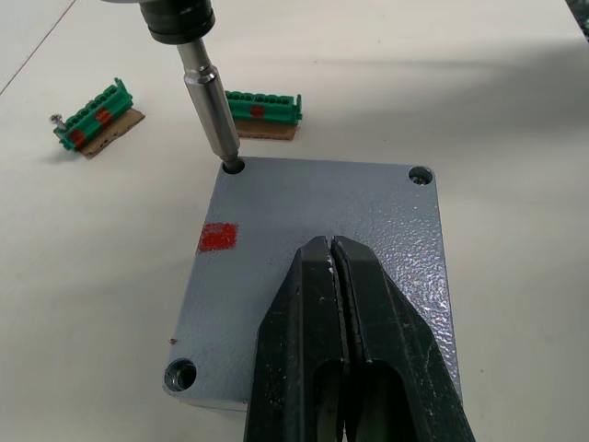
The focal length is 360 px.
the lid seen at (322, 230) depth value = 4.1 inches.
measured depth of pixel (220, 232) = 4.3 inches.
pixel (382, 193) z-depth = 4.3 inches.
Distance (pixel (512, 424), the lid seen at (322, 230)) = 3.5 inches.
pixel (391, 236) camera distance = 4.0 inches.
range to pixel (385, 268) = 3.8 inches.
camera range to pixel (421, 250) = 3.9 inches.
